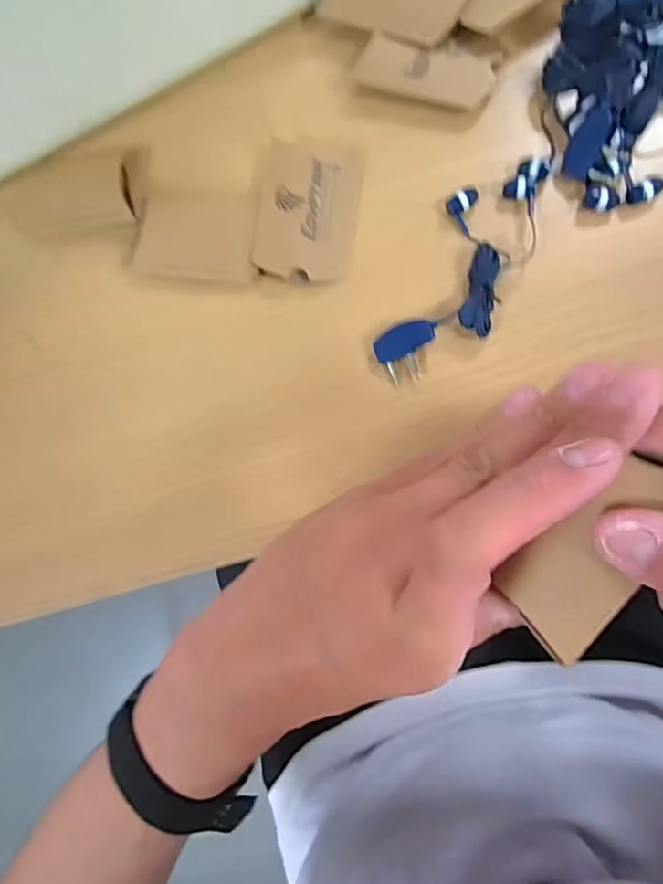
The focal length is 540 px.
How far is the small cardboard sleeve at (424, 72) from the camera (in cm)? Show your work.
Endpoints: (359, 57), (494, 88)
Actual size: about 8.2 cm
Apparent size = sqrt((494 - 359)^2 + (88 - 57)^2) = 139 px
Distance = focal length * actual size / apparent size = 540 * 8.2 / 139 = 31.9 cm
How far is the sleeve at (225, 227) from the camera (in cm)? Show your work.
Endpoints: (144, 204), (355, 222)
Actual size: about 13.0 cm
Apparent size = sqrt((355 - 144)^2 + (222 - 204)^2) = 212 px
Distance = focal length * actual size / apparent size = 540 * 13.0 / 212 = 33.1 cm
